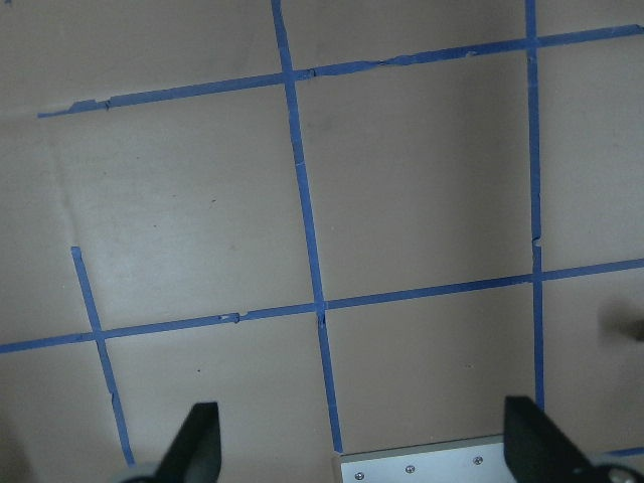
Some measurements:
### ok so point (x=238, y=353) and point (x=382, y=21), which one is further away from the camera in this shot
point (x=238, y=353)

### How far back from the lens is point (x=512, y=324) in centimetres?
~52.7 cm

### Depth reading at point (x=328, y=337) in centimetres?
~52.7 cm

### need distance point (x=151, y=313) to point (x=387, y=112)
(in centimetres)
~33.2 cm

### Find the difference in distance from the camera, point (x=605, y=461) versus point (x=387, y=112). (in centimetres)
~10.0 cm

